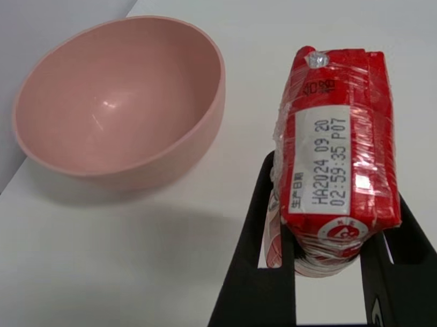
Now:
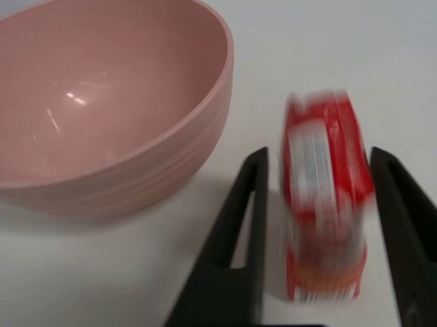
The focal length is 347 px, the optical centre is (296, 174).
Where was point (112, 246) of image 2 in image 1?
[158, 207]
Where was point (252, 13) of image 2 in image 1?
[231, 14]
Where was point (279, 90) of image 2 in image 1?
[260, 82]
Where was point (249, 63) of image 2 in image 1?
[234, 61]
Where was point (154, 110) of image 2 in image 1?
[169, 107]
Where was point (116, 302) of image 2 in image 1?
[169, 242]
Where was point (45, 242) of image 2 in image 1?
[110, 209]
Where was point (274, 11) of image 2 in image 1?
[249, 11]
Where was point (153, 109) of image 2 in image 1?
[167, 107]
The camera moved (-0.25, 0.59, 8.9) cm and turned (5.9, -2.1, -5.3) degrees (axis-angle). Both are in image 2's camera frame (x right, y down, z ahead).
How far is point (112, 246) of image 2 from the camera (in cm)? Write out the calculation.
Same point in image 1: (158, 207)
Lens distortion: small
Without the rotation = (158, 207) rotated by (-5.9, 2.1, 5.3) degrees = (167, 230)
Disparity in x = 167 - 112 = 55 px
Pixels from centre = 167 - 296 = -129 px
Depth = (focal length × move right - pixels from centre × move ahead) / disparity = (347 × (-0.25) - (-129) × 8.9) / 55 = (-86.75 - (-1148.1)) / 55 = 1061.35 / 55 = 19.3 cm
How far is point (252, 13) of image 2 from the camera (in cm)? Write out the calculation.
Same point in image 1: (231, 14)
Lens distortion: small
Without the rotation = (231, 14) rotated by (-5.9, 2.1, 5.3) degrees = (259, 52)
Disparity in y = 52 - 13 = 39 px
Pixels from centre = 52 - 174 = -122 px
Depth = (focal length × move down - pixels from centre × move ahead) / disparity = (347 × 0.59 - (-122) × 8.9) / 39 = (204.73 - (-1085.8)) / 39 = 1290.53 / 39 = 33.1 cm
